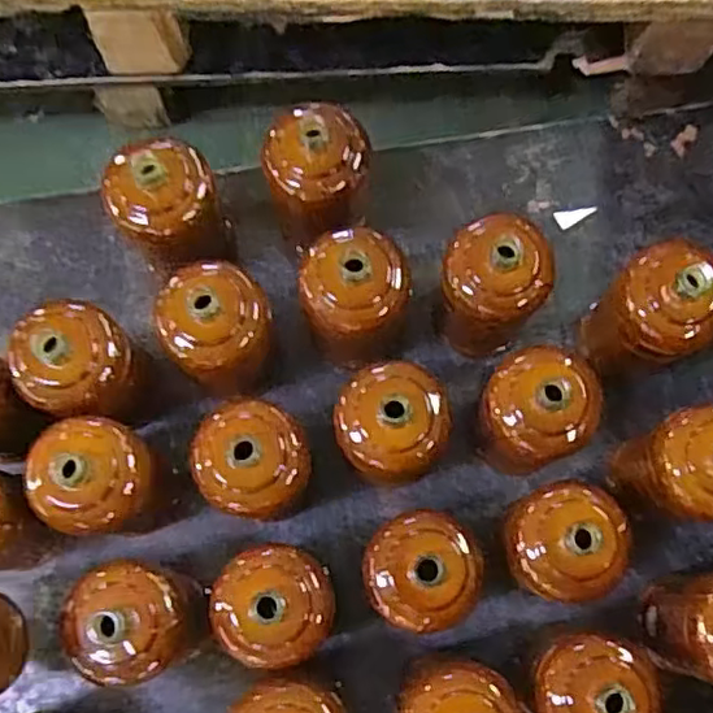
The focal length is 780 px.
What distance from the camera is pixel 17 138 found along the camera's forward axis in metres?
0.937

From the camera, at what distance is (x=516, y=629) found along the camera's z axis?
0.724 metres

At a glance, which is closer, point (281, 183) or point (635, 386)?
point (281, 183)

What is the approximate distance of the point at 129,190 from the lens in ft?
2.178

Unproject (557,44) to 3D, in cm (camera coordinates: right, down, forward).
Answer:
(22.0, -33.9, 87.3)

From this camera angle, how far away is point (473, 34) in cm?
89.7

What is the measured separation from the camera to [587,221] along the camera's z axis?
2.684 feet

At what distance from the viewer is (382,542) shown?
24.08 inches

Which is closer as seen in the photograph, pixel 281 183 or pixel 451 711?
pixel 451 711

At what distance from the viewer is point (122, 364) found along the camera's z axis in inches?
25.34

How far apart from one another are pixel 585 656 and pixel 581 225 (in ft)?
1.432

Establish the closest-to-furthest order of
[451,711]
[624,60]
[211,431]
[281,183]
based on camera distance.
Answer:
[451,711] < [211,431] < [281,183] < [624,60]

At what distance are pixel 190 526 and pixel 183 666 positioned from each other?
0.128 metres

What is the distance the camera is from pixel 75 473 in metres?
0.588

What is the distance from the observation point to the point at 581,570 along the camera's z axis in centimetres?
58.5

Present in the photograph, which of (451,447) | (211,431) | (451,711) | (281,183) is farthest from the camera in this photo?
(451,447)

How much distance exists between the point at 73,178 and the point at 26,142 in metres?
0.070

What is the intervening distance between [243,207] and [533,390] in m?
0.361

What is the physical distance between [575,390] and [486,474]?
171 mm

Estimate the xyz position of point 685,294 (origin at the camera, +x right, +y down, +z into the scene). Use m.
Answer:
(0.263, -0.049, 0.625)

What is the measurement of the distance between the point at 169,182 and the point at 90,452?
229mm

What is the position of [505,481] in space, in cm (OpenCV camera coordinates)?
(14.3, 12.0, 74.0)

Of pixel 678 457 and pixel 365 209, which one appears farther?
pixel 365 209
